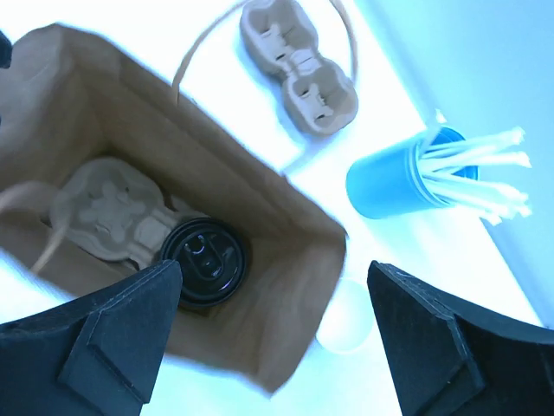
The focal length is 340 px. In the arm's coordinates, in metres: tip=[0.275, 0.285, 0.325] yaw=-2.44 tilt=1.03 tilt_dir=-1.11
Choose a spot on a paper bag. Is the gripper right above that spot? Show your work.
Paper bag: at (81, 93)
Where the gripper would land: (198, 247)
Error right in the picture: about -0.097 m
Error up in the picture: about 0.111 m
Picture right, in the arm's axes = (cos(yaw), sin(yaw)) = (cos(-2.44), sin(-2.44)) = (-0.764, -0.645)
Picture up, in the arm's axes = (-sin(yaw), cos(yaw)) = (0.645, -0.764)
Move = error right * picture right + error up * picture up = -0.097 * (-0.764, -0.645) + 0.111 * (0.645, -0.764) = (0.146, -0.022) m
New position = tip + move = (0.275, 0.285) + (0.146, -0.022) = (0.421, 0.263) m
Distance to move = sqrt(0.146^2 + (-0.022)^2) = 0.148 m
Lined up (within 0.02 m)? 0.148 >= 0.02, so no
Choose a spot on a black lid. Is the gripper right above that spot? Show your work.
Black lid: at (209, 249)
Where the gripper would land: (198, 247)
Error right in the picture: about 0.011 m
Error up in the picture: about -0.001 m
Picture right, in the arm's axes = (cos(yaw), sin(yaw)) = (cos(-2.44), sin(-2.44)) = (-0.764, -0.645)
Picture up, in the arm's axes = (-sin(yaw), cos(yaw)) = (0.645, -0.764)
Move = error right * picture right + error up * picture up = 0.011 * (-0.764, -0.645) + (-0.001) * (0.645, -0.764) = (-0.009, -0.006) m
New position = tip + move = (0.275, 0.285) + (-0.009, -0.006) = (0.266, 0.279) m
Distance to move = sqrt((-0.009)^2 + (-0.006)^2) = 0.011 m
Lined up (within 0.02 m)? 0.011 < 0.02, so yes
